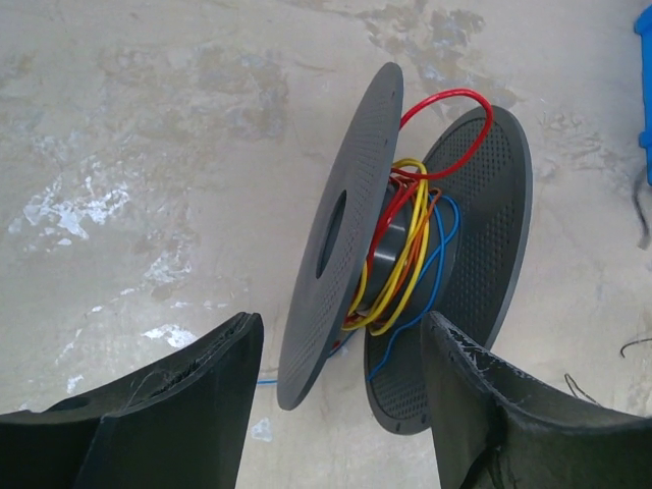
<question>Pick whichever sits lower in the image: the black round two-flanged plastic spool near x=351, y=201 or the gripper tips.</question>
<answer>the gripper tips</answer>
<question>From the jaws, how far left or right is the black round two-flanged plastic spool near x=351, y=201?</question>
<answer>right 0.3 cm</answer>
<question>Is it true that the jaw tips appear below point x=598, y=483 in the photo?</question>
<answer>no</answer>
